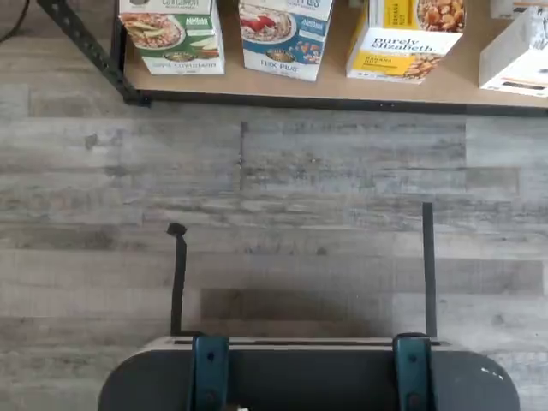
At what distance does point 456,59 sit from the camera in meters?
0.91

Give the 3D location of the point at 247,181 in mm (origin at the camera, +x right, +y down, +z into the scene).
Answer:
(-64, -62, 963)

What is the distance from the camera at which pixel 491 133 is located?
981 mm

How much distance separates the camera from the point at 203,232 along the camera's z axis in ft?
3.14

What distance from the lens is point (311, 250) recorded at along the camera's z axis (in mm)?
954

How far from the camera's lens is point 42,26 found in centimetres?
98.7

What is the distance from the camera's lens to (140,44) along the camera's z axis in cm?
77.2

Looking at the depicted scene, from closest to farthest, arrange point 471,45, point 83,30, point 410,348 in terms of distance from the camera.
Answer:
1. point 410,348
2. point 83,30
3. point 471,45

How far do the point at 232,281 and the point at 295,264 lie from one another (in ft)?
0.40

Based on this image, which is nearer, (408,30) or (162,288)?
(408,30)

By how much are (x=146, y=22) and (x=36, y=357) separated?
2.034 ft

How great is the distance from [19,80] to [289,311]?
2.186 feet

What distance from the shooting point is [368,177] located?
966mm

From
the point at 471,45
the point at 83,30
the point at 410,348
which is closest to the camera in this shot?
the point at 410,348

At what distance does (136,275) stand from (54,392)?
25.0 cm

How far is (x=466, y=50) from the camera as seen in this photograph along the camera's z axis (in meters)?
0.91

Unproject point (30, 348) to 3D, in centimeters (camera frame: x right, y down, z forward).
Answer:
(-45.2, 24.1, 93.6)

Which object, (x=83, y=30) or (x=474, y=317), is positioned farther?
(x=474, y=317)

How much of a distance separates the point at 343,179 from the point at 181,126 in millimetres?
322

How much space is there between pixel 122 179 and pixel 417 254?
1.856 feet

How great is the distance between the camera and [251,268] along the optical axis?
3.120ft

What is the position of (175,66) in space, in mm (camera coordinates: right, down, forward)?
(-173, -244, 852)

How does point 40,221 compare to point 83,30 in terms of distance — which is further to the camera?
point 40,221
